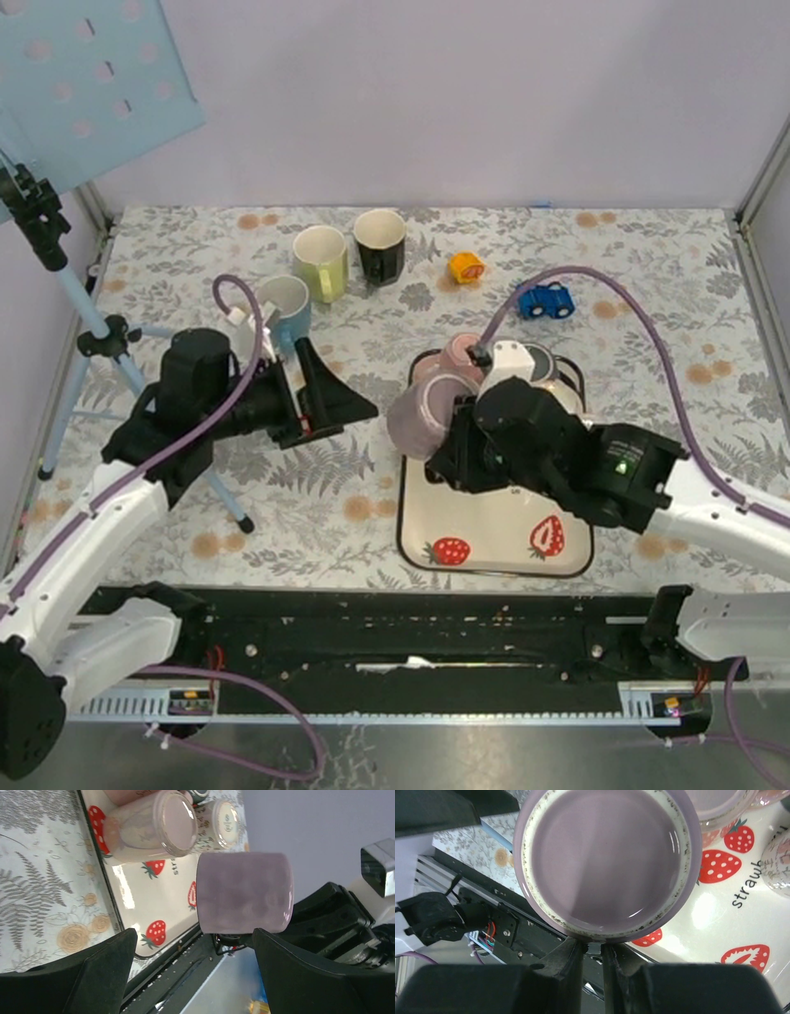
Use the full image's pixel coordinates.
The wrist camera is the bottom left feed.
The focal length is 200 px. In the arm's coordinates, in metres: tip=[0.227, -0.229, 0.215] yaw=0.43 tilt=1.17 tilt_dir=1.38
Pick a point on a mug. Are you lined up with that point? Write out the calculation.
Mug: at (244, 893)
Spot straight below the gripper: (74, 915)
Gap right in the image: about 0.052 m
Gap up in the image: about 0.028 m
Image right, in the arm's axes = (cos(yaw), sin(yaw)) = (cos(0.43), sin(0.43)) = (0.909, 0.417)
Image up, in the arm's axes = (-sin(yaw), cos(yaw)) = (-0.417, 0.909)
Move = gap right * image right + gap up * image up = 0.052 * (0.909, 0.417) + 0.028 * (-0.417, 0.909) = (0.036, 0.047) m
New position = tip + move = (0.227, -0.229) + (0.036, 0.047) = (0.263, -0.182) m
Length of the move = sqrt(0.036^2 + 0.047^2) = 0.059 m
Lined up (within 0.02 m)? 0.059 >= 0.02, so no
